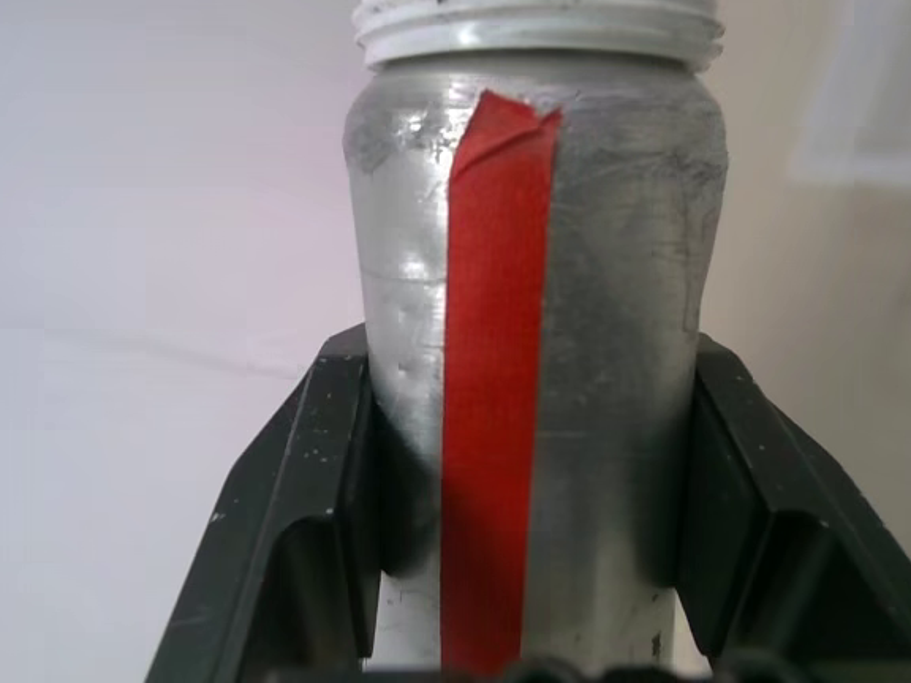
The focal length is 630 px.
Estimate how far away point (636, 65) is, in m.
0.060
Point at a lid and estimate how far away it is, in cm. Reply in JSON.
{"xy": [552, 3], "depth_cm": 5.7}
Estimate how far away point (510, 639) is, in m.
0.071
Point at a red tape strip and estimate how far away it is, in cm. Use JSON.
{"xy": [500, 177], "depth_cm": 5.8}
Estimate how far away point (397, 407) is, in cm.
6.8
